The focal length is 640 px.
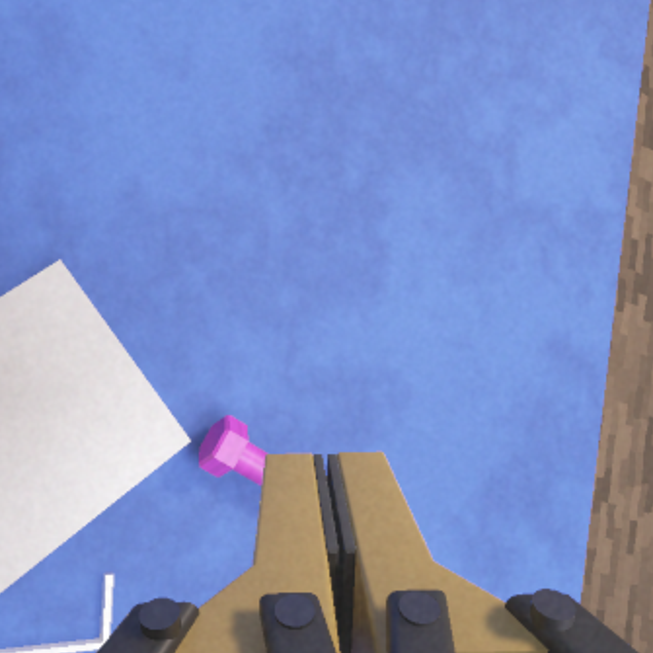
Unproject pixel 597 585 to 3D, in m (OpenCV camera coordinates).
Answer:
(0.507, 0.490, 1.279)

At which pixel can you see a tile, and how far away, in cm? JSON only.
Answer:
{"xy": [18, 423], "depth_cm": 20.6}

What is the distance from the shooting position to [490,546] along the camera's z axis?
29.6cm

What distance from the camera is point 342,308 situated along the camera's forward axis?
26.9 centimetres

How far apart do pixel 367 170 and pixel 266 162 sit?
0.152ft

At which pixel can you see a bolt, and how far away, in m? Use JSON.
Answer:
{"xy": [230, 451], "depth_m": 0.225}

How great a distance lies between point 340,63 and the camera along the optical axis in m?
0.274

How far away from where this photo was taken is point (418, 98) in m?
0.291

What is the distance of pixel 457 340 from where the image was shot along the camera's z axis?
29.4cm

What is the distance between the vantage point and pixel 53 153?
0.220 m

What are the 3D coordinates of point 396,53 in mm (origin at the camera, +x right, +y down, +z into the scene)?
(30, -120, 287)

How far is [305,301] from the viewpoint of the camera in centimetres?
26.1

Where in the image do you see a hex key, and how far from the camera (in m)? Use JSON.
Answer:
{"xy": [14, 652], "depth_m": 0.204}

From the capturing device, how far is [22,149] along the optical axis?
0.215 meters
